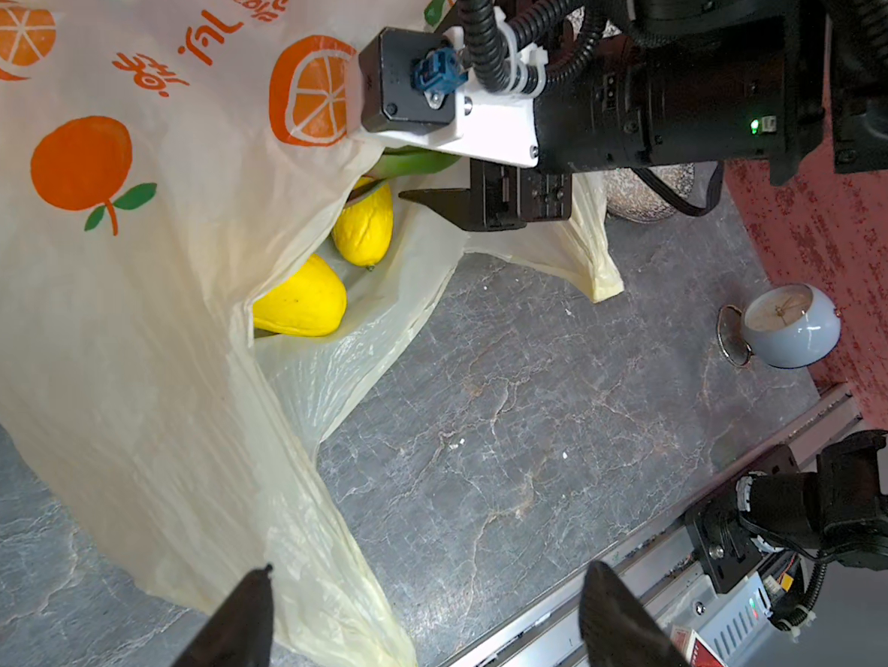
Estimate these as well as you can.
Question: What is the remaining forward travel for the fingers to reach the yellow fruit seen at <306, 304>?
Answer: approx. 0.213 m

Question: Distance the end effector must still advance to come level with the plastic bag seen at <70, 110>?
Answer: approx. 0.146 m

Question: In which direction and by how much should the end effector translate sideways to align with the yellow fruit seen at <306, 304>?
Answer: 0.074 m left

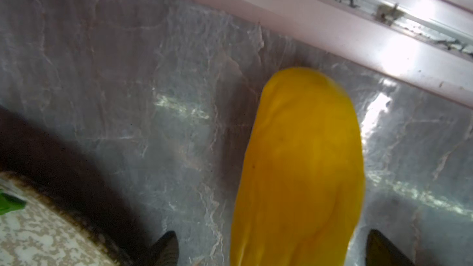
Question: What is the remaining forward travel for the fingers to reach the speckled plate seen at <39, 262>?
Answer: approx. 0.017 m

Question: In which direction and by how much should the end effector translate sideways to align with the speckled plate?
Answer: 0.135 m left

